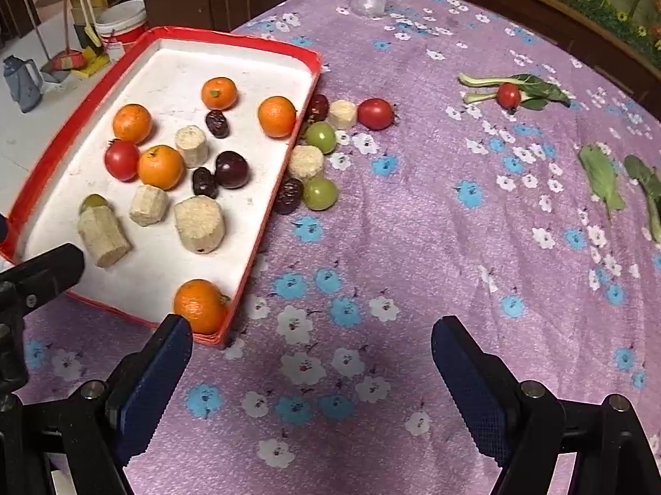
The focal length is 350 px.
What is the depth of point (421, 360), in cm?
20.5
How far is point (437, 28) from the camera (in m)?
0.454
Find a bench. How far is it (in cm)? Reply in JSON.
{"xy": [413, 232], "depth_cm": 25.7}
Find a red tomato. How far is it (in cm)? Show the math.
Position in the image: (375, 114)
Opposite edges: (356, 114), (395, 114)
Apparent size = 395 - 356 = 39 px
True size ~ 3.6 cm
Distance = focal length * true size / apparent size = 350 * 3.6 / 39 = 32.3 cm
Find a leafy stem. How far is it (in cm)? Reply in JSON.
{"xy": [541, 89], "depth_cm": 37.3}
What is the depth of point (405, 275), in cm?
23.8
